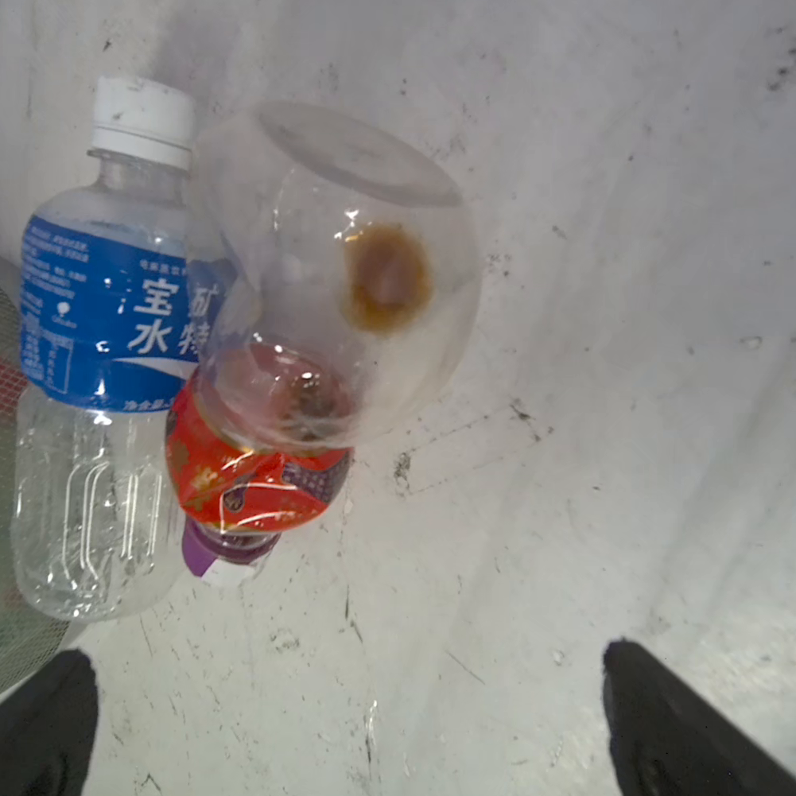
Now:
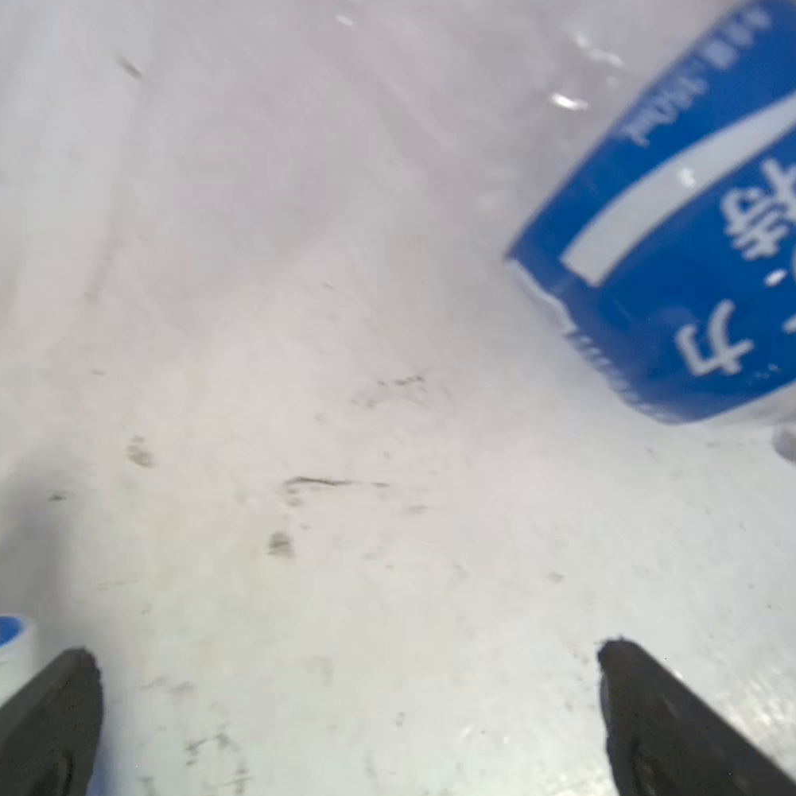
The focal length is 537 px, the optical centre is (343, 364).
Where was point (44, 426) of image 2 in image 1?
out of view
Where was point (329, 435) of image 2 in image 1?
out of view
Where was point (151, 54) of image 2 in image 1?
out of view
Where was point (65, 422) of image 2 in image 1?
out of view
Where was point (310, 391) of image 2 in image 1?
out of view
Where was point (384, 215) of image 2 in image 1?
out of view
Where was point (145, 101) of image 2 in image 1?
out of view
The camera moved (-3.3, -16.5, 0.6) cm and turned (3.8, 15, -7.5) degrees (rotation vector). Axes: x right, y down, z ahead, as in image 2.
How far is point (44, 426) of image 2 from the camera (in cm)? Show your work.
Same point in image 1: out of view, so can't triangulate
Estimated depth ~ 18.9 cm
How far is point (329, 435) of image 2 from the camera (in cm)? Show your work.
Same point in image 1: out of view, so can't triangulate
Estimated depth ~ 16.3 cm
